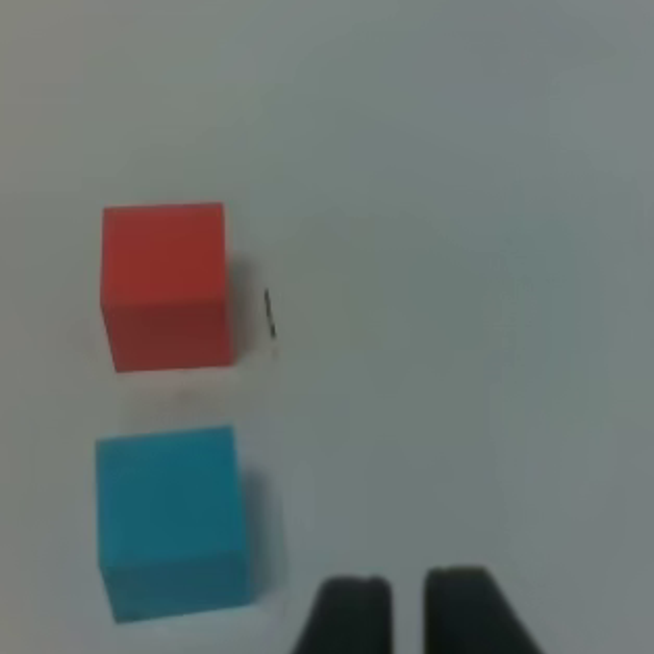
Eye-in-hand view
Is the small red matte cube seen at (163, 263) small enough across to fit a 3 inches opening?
Yep
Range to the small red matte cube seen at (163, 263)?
It's roughly 16 inches from the lens.
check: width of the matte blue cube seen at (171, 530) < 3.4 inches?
Yep
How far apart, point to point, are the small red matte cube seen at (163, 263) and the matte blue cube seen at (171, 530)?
Estimated: 4 inches.
